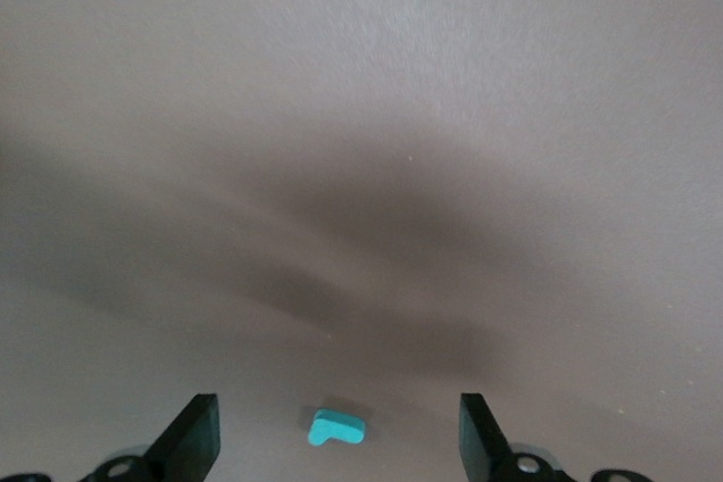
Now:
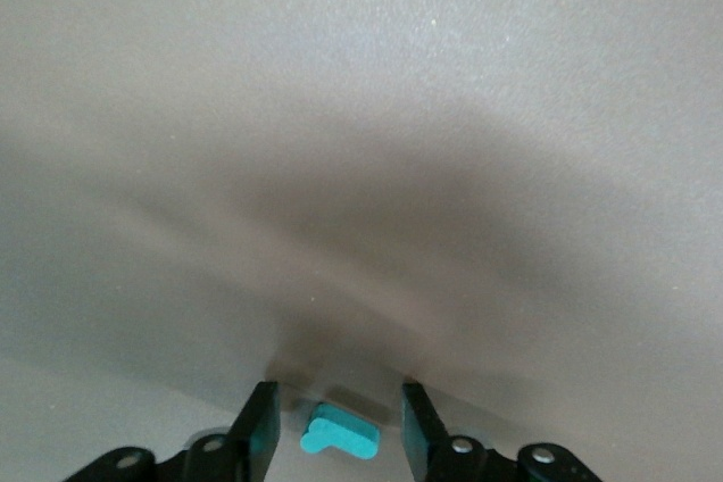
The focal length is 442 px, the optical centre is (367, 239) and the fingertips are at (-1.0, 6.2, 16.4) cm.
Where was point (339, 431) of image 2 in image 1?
[335, 426]
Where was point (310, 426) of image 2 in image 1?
[313, 425]
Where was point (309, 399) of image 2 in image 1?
[311, 405]
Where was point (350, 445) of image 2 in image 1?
[344, 435]
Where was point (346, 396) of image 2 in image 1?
[337, 400]
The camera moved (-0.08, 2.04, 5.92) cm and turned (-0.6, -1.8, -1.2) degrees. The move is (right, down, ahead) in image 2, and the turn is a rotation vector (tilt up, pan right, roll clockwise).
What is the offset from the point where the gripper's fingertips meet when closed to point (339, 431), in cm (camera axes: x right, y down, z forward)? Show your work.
Match in image 1: (335, 426)
Lens distortion: small
Without the rotation = (335, 426) rotated by (0.6, 1.8, 1.2) degrees = (345, 420)
Disparity in y = 420 - 431 = -11 px
Pixels from centre = 420 - 239 = 181 px
Depth = (focal length * move down - pixels from centre * move ahead) / disparity = (442 * 2.04 - 181 * 5.92) / (-11) = (901.68 - 1071.52) / (-11) = -169.84 / (-11) = 15.4 cm
Right of the camera = (x - centre x) * depth / focal length = (339 - 367) * 15.4 / 442 = -1.0 cm
Down from the camera = (y - centre y) * depth / focal length = (431 - 239) * 15.4 / 442 = 6.7 cm
Offset = (right, down, depth) - fingertips = (-1.0, 6.7, 15.4) - (-1.0, 6.2, 16.4) = (0.0, 0.5, -1.0) cm
Is that point where the fingertips would close? yes
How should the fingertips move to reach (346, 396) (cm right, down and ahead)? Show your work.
Match in image 1: (337, 400)
Lens distortion: small
Without the rotation = (337, 400) rotated by (0.6, 1.8, 1.2) degrees = (348, 394)
Disparity in x = 348 - 346 = 2 px, too small to triangulate
Estimated depth: about 15.4 cm
Right of the camera = (x - centre x) * depth / focal length = (346 - 367) * 15.4 / 442 = -0.7 cm
Down from the camera = (y - centre y) * depth / focal length = (396 - 239) * 15.4 / 442 = 5.5 cm
Offset = (right, down, depth) - fingertips = (-0.7, 5.5, 15.4) - (-1.0, 6.2, 16.4) = (0.3, -0.7, -1.0) cm
Is that point where the fingertips would close? yes
